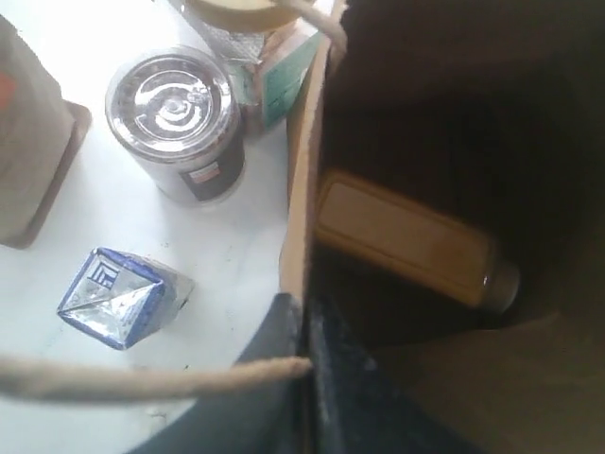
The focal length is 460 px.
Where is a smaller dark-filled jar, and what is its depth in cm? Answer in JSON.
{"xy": [171, 106], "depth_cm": 27.1}
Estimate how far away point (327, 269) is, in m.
0.365
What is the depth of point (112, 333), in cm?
25.5
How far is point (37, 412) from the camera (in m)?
0.336
